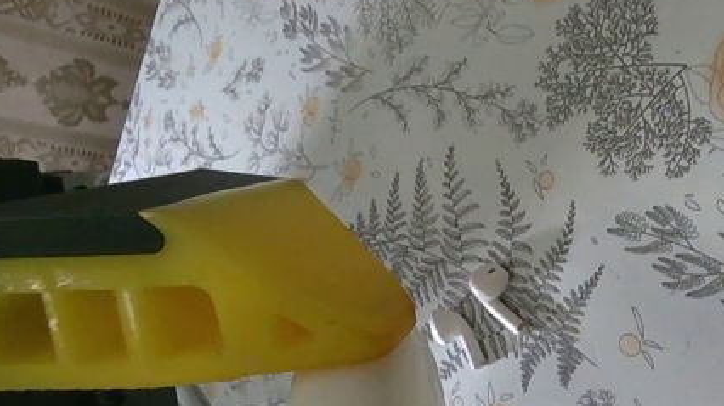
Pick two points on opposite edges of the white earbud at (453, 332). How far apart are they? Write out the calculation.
Physical size ≈ 2.8 cm
Edges: (430, 316), (481, 352)
Apparent size = √((481 − 430)² + (352 − 316)²) = 62 px
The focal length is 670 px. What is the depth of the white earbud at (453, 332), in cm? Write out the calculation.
Distance = focal length × physical size ÷ apparent size = 670 × 2.8 ÷ 62 = 30.3 cm
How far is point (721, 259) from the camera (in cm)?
21.8
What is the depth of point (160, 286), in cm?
9.1
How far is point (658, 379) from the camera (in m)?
0.230
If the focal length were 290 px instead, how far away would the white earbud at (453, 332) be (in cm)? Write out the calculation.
Distance = focal length × physical size ÷ apparent size = 290 × 2.8 ÷ 62 = 13.1 cm
